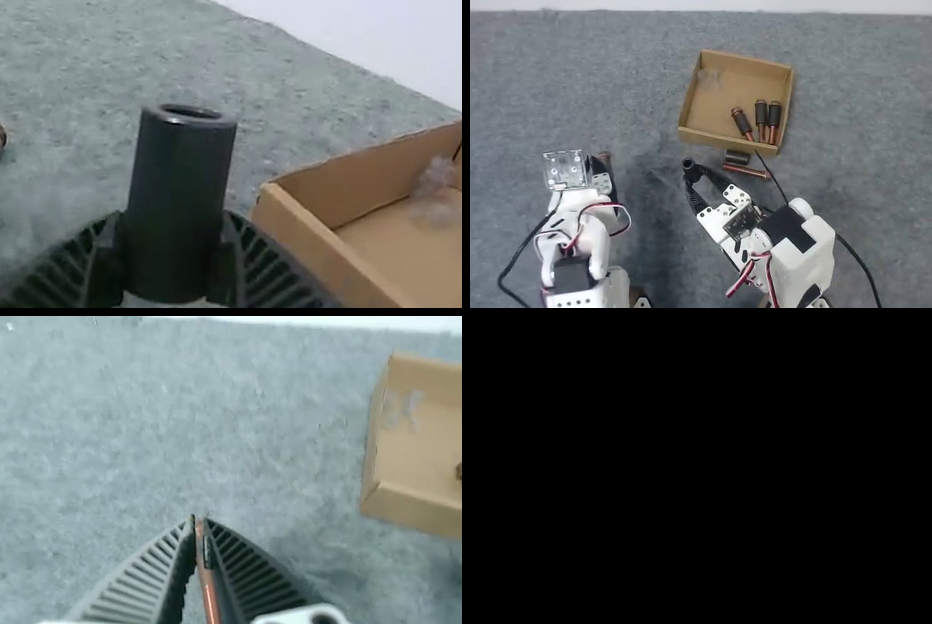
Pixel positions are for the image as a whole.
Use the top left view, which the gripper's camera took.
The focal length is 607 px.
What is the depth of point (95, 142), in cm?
29.0
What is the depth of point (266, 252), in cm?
11.0
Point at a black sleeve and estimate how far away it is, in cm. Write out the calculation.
Location: (181, 184)
Endpoints: (128, 196), (223, 211)
Apparent span = √((223 - 128)² + (211 - 196)²) = 96 px
Physical span ≈ 1.9 cm
Distance = focal length · physical span / apparent span = 607 · 1.9 / 96 = 12.0 cm
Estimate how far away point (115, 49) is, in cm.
39.6
